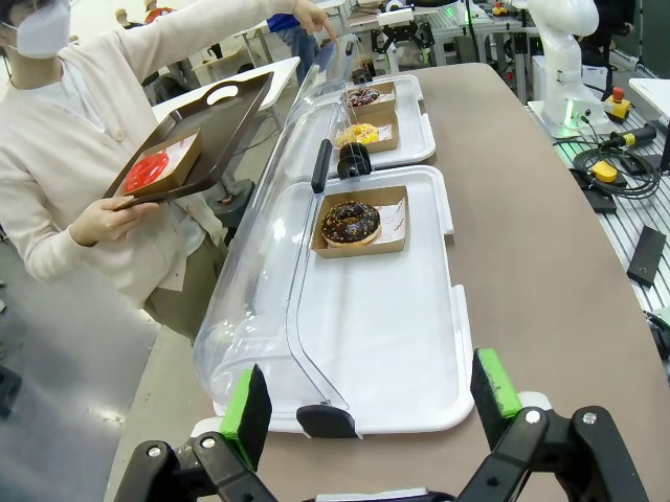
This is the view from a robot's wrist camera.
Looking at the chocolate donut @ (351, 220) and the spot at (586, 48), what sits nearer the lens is the chocolate donut @ (351, 220).
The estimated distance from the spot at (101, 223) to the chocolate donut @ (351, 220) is 39.5 centimeters.
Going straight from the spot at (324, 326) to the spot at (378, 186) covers 27.8 centimeters.
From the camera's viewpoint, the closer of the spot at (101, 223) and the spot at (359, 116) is the spot at (101, 223).
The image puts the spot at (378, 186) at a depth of 64.5 centimeters.
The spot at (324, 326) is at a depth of 49.0 centimeters.
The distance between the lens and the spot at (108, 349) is 182.7 centimeters.
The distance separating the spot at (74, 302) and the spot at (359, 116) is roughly 239.0 centimeters.
